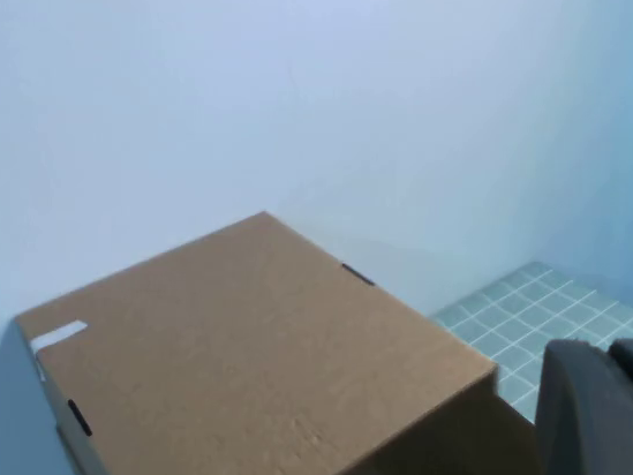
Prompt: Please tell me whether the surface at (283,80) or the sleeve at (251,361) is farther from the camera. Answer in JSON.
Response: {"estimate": "surface at (283,80)"}

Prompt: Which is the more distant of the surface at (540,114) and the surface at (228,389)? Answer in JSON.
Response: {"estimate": "surface at (540,114)"}

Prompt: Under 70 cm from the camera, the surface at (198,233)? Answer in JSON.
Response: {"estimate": true}

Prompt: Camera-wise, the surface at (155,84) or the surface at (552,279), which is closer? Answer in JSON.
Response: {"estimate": "surface at (155,84)"}

